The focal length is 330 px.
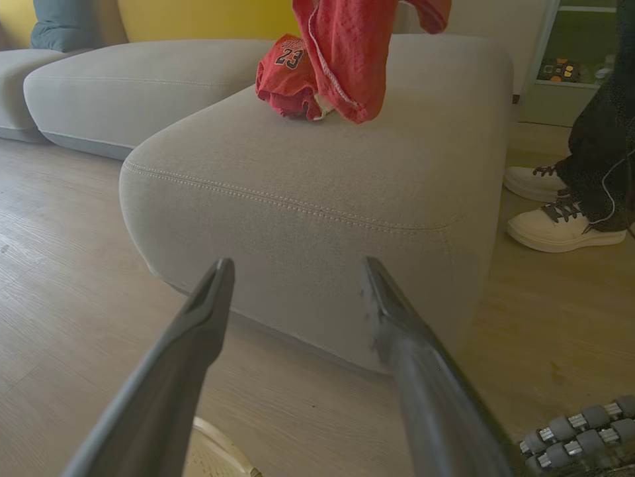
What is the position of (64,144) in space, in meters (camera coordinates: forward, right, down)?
(1.279, -1.059, -0.392)

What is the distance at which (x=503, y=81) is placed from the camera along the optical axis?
683 millimetres

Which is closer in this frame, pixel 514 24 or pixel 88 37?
pixel 514 24

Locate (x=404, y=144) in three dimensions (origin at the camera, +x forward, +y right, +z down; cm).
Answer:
(41.5, 11.0, -12.0)

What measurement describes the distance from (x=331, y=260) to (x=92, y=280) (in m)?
0.69

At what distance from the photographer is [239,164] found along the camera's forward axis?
427 millimetres

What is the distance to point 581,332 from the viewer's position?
624 mm

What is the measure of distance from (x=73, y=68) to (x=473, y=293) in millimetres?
1452

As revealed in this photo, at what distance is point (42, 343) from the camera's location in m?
0.64

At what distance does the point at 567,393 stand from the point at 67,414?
840 millimetres

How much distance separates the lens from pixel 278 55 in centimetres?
45.2

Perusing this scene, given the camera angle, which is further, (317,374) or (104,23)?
(104,23)

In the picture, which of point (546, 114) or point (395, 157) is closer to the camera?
point (395, 157)

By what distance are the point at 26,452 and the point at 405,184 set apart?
698 mm

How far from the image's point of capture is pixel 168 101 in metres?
0.91

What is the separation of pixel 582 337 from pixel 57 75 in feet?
5.57

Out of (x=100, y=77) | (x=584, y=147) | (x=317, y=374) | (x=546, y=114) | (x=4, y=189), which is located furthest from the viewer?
(x=546, y=114)

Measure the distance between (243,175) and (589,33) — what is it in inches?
61.49

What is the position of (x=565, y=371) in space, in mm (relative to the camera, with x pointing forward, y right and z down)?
(565, 429, 231)

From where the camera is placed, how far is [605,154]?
664 mm

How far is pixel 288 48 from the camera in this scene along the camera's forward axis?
452mm

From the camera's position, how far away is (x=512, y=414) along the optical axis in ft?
1.69

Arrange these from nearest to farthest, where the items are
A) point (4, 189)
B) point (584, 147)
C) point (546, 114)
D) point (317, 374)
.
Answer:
point (317, 374) < point (584, 147) < point (4, 189) < point (546, 114)
